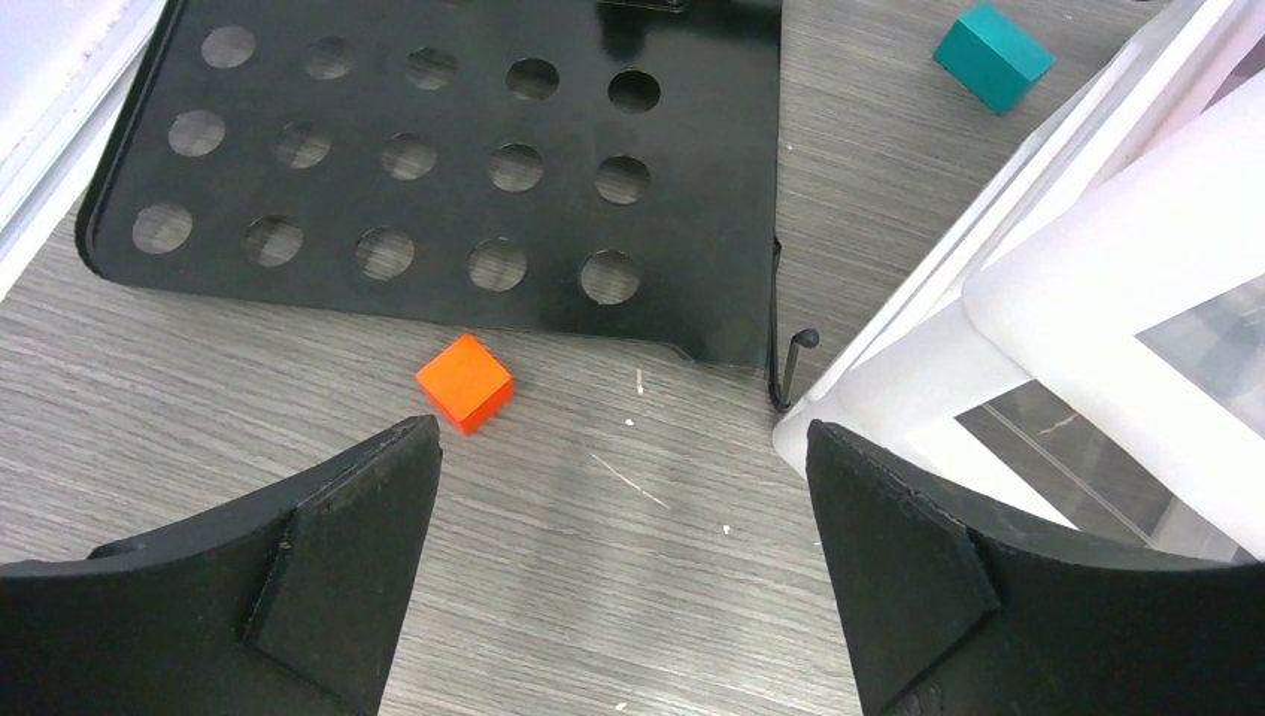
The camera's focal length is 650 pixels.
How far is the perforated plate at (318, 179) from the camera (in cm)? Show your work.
True size ≈ 28.2 cm
Edge pixels: (106, 155), (774, 184)
Apparent size = √((774 − 106)² + (184 − 155)²) = 669 px
Depth = focal length × true size / apparent size = 650 × 28.2 / 669 = 27.4 cm
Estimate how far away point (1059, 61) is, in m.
0.355
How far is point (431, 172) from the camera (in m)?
0.278
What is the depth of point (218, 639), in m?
0.070
